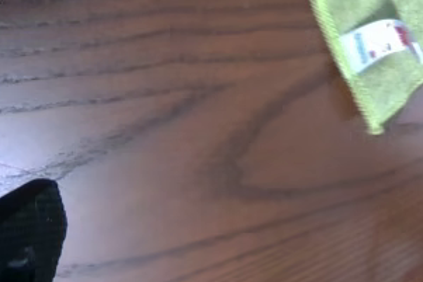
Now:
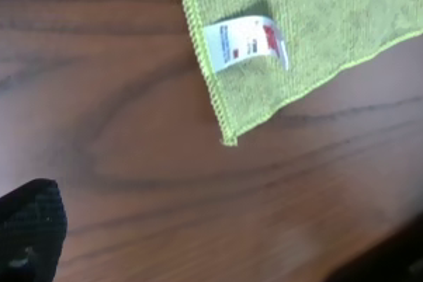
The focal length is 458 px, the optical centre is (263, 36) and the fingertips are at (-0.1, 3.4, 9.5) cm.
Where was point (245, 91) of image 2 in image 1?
[385, 84]
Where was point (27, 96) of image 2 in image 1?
[193, 118]
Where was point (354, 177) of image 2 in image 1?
out of view
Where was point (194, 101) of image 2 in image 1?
[330, 109]
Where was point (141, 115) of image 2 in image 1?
[282, 128]
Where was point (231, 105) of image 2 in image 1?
[373, 100]
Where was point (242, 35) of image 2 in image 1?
[376, 38]
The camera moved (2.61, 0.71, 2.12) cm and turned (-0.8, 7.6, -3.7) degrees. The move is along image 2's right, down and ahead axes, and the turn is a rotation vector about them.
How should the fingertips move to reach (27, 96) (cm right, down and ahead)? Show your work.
In image 1: (193, 118)
Lens distortion: small
Without the rotation = (193, 118) rotated by (0.8, -7.6, 3.7) degrees = (124, 107)
Shift in x = 124 - 27 = 97 px
Pixels from centre = 124 - 263 = -139 px
Depth = (focal length * move right - pixels from centre * move ahead) / shift = (458 * 2.61 - (-139) * 2.12) / 97 = (1195.38 - (-294.68)) / 97 = 1490.06 / 97 = 15.4 cm
Right of the camera = (x - centre x) * depth / focal length = (27 - 263) * 15.4 / 458 = -7.9 cm
Down from the camera = (y - centre y) * depth / focal length = (96 - 36) * 15.4 / 458 = 2.0 cm
Offset = (right, down, depth) - fingertips = (-7.9, 2.0, 15.4) - (-0.1, 3.4, 9.5) = (-7.8, -1.4, 5.9) cm
Would the fingertips close on that exact spot? no
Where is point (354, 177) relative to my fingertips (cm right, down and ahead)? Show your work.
In image 1: out of view, so can't triangulate
Depth ~ 29.5 cm
Right of the camera = (x - centre x) * depth / focal length = (354 - 263) * 29.5 / 458 = 5.9 cm
Down from the camera = (y - centre y) * depth / focal length = (177 - 36) * 29.5 / 458 = 9.1 cm
Offset = (right, down, depth) - fingertips = (5.9, 9.1, 29.5) - (-0.1, 3.4, 9.5) = (6.0, 5.7, 20.0) cm
Would the fingertips close on that exact spot? no
